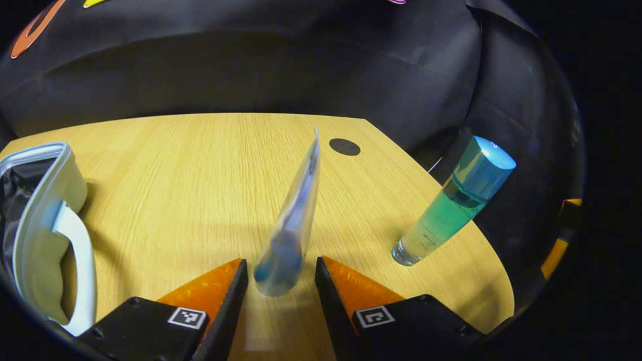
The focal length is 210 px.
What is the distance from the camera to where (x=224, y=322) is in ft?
0.219

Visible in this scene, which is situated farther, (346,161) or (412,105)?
(412,105)

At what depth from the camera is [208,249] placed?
0.138 meters

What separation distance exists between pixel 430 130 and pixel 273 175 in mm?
513

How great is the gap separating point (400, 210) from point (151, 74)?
1.514ft

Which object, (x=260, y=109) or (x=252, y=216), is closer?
(x=252, y=216)

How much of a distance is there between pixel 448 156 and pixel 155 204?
724mm

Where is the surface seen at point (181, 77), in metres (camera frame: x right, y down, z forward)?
(-0.236, -0.208, 0.260)

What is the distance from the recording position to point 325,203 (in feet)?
0.711

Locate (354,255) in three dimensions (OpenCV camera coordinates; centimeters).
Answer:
(3.2, 7.5, 17.2)

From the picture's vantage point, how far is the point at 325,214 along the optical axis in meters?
0.205

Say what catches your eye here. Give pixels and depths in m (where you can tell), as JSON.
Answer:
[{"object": "light wooden desk", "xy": [184, 177], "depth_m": 0.191}, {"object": "soft tube", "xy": [293, 229]}, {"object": "small dark round disc", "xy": [344, 146], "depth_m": 0.333}, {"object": "pale suitcase", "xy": [45, 222]}, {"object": "tall clear bottle", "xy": [453, 203]}]

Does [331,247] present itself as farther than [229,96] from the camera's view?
No

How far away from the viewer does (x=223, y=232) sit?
0.510 ft

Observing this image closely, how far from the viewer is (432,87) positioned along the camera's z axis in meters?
0.453

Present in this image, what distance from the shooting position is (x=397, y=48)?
1.210ft

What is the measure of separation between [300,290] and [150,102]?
0.416 meters

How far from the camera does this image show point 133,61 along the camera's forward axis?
0.186 meters
